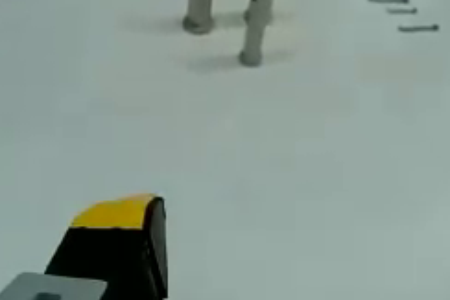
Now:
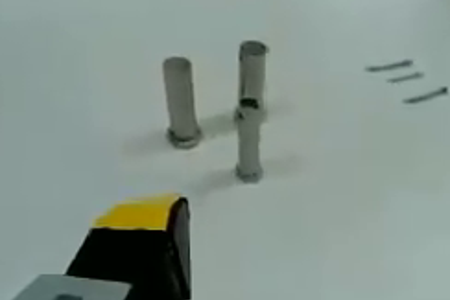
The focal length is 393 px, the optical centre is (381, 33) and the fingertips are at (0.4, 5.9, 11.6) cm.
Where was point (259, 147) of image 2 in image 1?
[262, 42]
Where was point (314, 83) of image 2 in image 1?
[319, 1]
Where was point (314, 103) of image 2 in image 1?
[317, 16]
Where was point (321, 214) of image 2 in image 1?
[310, 101]
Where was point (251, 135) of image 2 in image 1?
[257, 30]
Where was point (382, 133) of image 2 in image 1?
[374, 51]
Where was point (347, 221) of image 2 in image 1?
[332, 111]
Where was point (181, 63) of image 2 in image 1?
out of view
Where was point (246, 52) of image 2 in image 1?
out of view
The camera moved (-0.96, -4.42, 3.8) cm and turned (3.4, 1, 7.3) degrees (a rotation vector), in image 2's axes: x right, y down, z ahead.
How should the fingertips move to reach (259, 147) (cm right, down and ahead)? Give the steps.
Same point in image 1: (262, 42)
Lens distortion: too large to triangulate
Estimated depth ≈ 22.6 cm
Right of the camera ≈ -7.5 cm
Down from the camera ≈ 7.0 cm
Offset = (right, down, depth) − fingertips = (-7.5, 7.0, 22.6) − (0.4, 5.9, 11.6) = (-7.9, 1.1, 11.0) cm
Between the fingers? no
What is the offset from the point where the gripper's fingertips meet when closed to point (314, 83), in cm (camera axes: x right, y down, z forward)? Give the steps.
Same point in image 1: (319, 1)
Lens distortion: small
Without the rotation = (319, 1) rotated by (-3.4, -1, -7.3) degrees = (310, 33)
Disparity in y = 33 − 83 = -50 px
Pixels from centre = 33 − 33 = 0 px
Depth = (focal length × move down − pixels from centre × move ahead) / disparity = (393 × (-4.42) − 0 × 3.8) / (-50) = (-1737.06 − 0) / (-50) = -1737.06 / (-50) = 34.7 cm
Right of the camera = (x − centre x) × depth / focal length = (314 − 381) × 34.7 / 393 = -5.9 cm
Down from the camera = (y − centre y) × depth / focal length = (83 − 33) × 34.7 / 393 = 4.4 cm
Offset = (right, down, depth) − fingertips = (-5.9, 4.4, 34.7) − (0.4, 5.9, 11.6) = (-6.3, -1.5, 23.1) cm
Between the fingers? no
